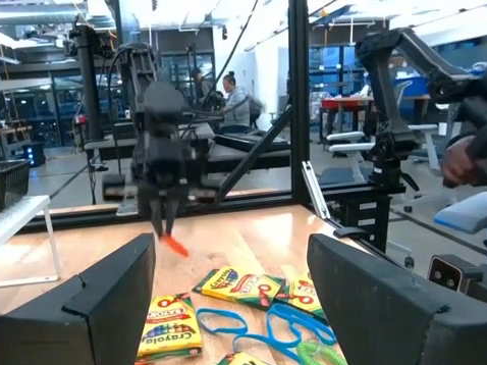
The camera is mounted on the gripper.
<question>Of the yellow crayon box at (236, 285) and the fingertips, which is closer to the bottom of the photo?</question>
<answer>The yellow crayon box at (236, 285) is closer to the bottom edge than the fingertips.</answer>
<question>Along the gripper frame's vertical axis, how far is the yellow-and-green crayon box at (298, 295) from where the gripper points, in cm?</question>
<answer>A correction of 21.9 centimeters down.</answer>
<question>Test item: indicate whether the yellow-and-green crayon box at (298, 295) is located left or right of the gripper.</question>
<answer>Going by the photo, right.</answer>
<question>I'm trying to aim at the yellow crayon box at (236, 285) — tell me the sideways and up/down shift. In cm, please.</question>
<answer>Adjust 3.6 centimeters to the right and 22.7 centimeters down.</answer>
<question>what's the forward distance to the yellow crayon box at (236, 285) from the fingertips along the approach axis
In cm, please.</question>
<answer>28.3 centimeters or so.</answer>
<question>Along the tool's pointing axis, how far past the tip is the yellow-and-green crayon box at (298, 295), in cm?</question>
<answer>Still 25.3 centimeters.</answer>
